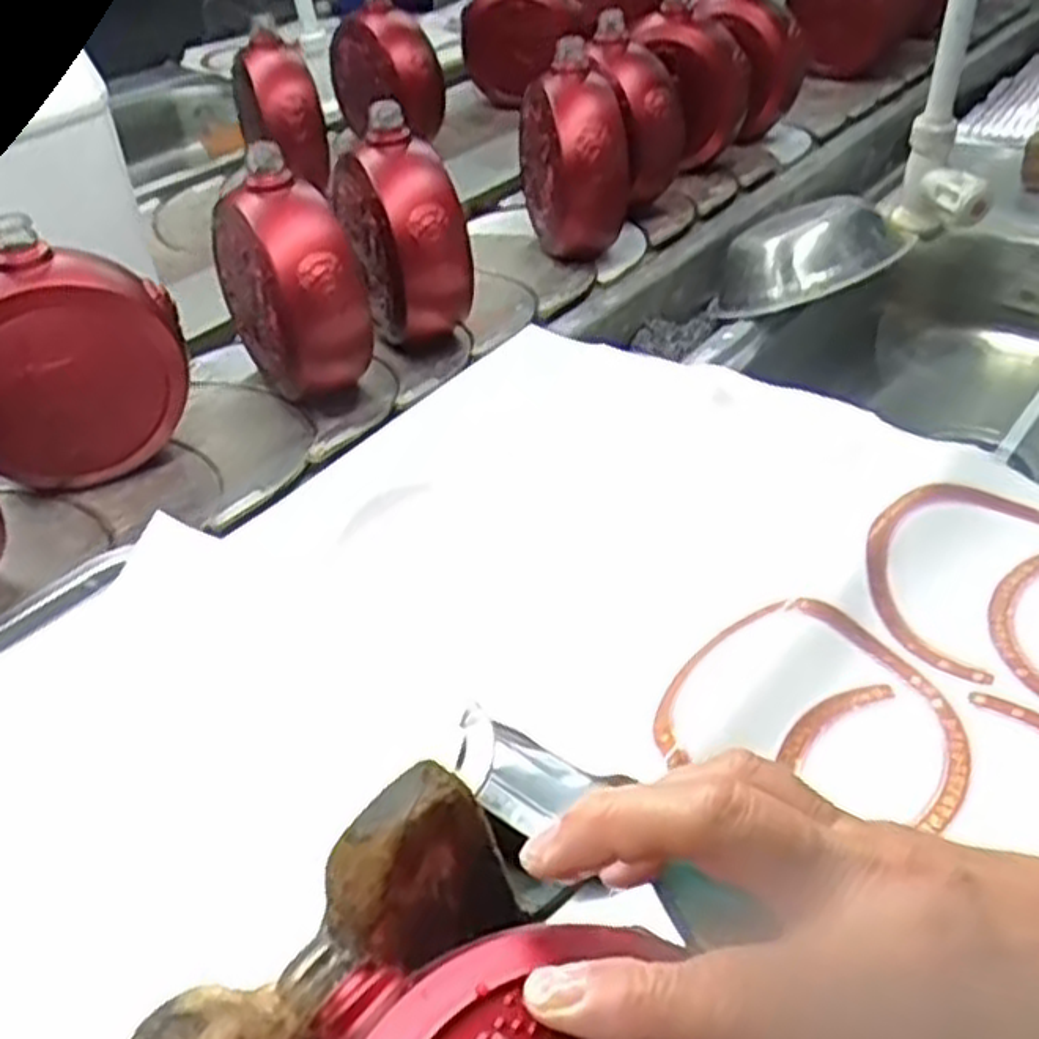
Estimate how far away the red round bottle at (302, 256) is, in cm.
65.5
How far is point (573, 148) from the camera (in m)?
0.79
